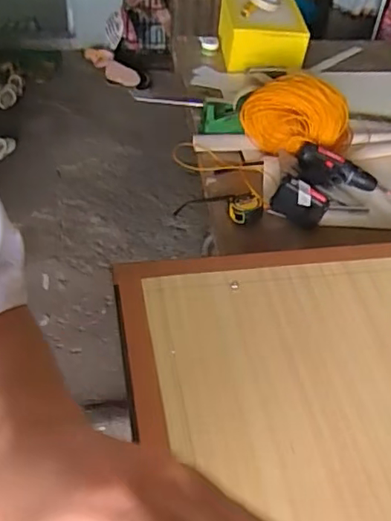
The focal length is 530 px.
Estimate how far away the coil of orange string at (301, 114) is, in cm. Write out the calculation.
Opposite edges: (238, 114), (349, 114)
True span ~ 25.2 cm
Span in pixels = 349 - 238 = 111 px
Depth = focal length * true span / span in pixels = 530 * 25.2 / 111 = 120.3 cm
